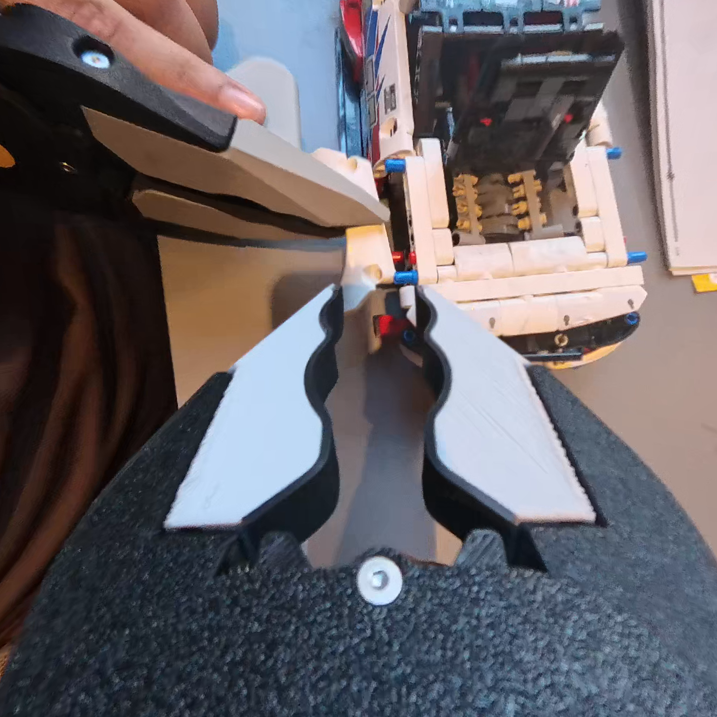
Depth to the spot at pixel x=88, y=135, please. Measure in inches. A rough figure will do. Approx. 5in
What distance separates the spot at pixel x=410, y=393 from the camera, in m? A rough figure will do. Approx. 0.20m
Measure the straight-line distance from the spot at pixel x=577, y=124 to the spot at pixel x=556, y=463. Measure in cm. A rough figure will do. Approx. 14cm
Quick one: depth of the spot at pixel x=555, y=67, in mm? Approx. 116mm
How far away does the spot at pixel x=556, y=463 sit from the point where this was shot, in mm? Approx. 72mm
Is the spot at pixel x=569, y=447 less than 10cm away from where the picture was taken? Yes
